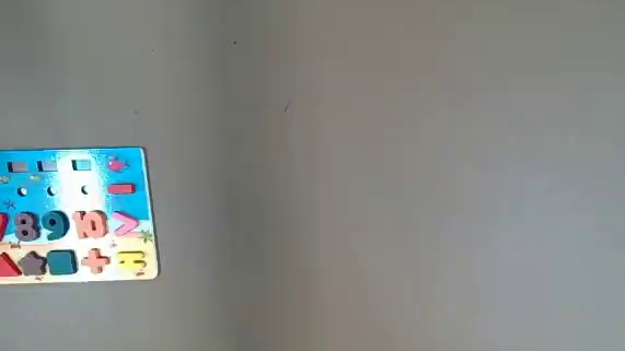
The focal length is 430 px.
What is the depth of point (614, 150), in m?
0.554
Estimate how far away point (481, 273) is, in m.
0.585
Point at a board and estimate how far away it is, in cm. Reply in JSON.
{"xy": [77, 218], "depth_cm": 55.8}
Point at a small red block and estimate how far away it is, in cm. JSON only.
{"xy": [117, 188], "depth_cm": 55.2}
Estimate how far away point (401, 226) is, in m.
0.571
